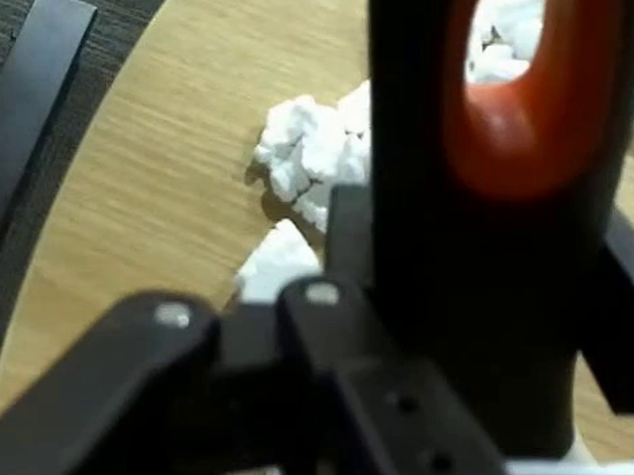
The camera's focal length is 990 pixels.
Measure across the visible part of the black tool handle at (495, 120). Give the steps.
Actual size ≈ 3.3 cm
Edges: (373, 95), (625, 147)
Apparent size = sqrt((625 - 373)^2 + (147 - 95)^2) = 257 px
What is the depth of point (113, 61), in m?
1.25
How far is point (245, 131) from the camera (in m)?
0.41
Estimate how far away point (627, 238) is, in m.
0.14
